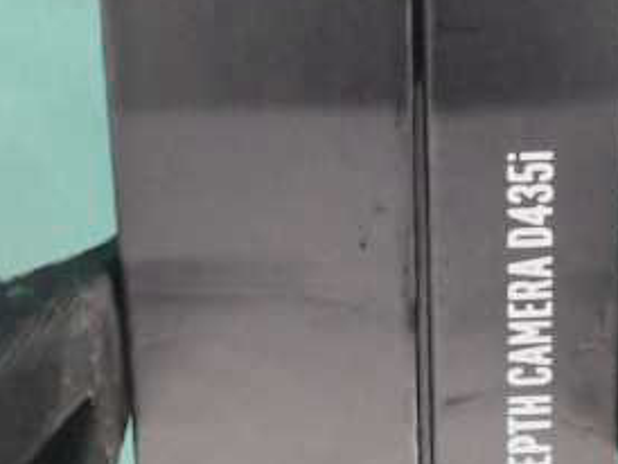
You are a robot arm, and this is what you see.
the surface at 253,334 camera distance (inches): 5.8
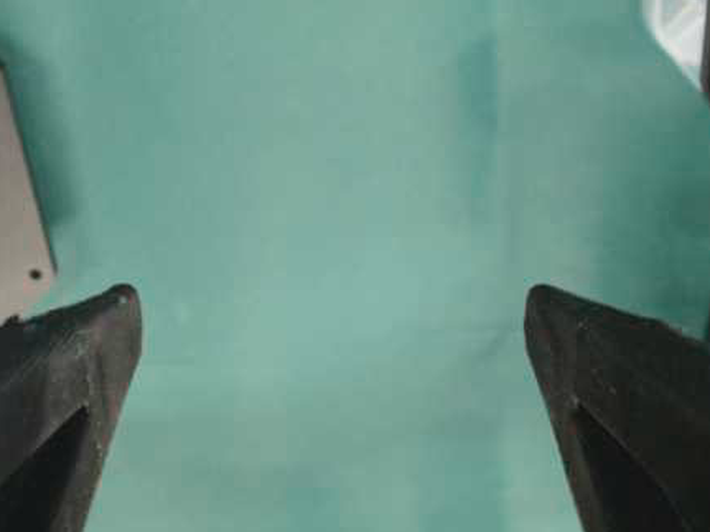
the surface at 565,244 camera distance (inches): 17.3
